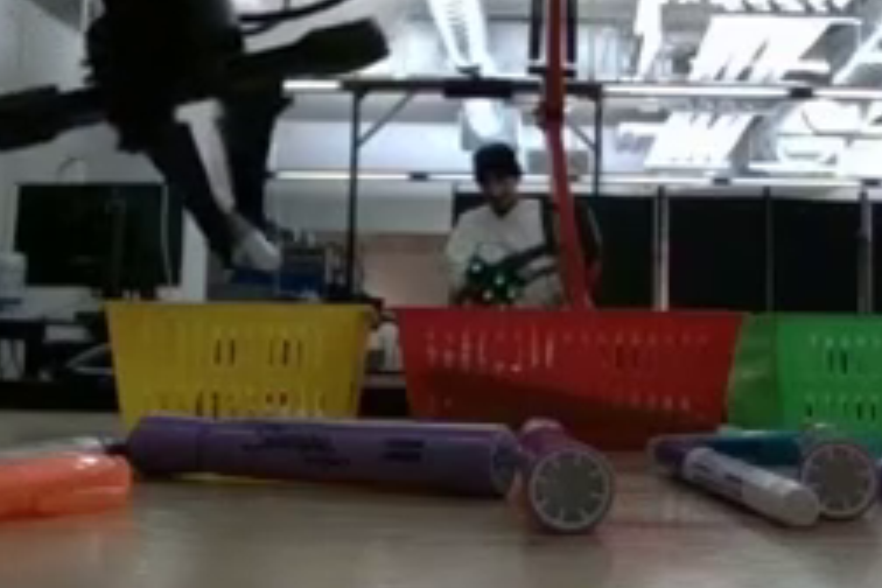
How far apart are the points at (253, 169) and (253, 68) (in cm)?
4.7
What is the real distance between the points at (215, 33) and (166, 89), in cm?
3.3
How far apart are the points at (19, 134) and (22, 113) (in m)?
0.009
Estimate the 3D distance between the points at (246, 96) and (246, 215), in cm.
5.5
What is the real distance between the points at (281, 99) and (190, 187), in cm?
5.7
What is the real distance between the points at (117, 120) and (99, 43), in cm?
6.4
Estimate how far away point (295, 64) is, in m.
0.550
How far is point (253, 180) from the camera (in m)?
0.530
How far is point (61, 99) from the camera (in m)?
0.484
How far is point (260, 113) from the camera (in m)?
0.520
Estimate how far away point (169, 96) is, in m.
0.512
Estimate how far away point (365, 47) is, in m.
0.536
